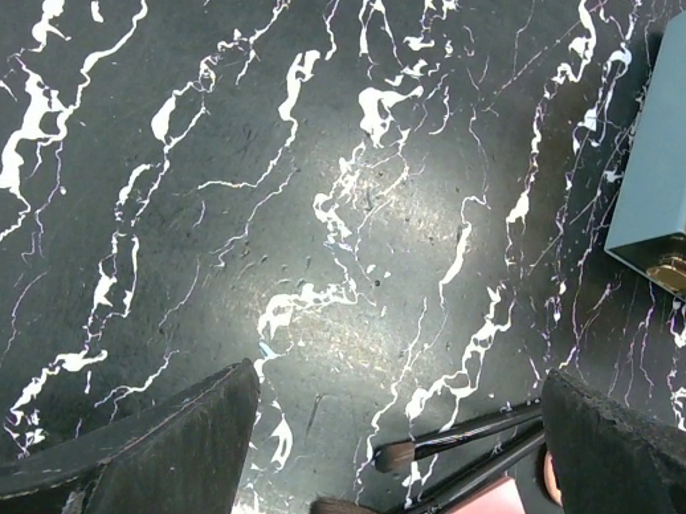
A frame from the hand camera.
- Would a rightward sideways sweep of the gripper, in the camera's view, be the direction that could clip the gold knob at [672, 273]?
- yes
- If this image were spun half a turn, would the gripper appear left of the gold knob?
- no
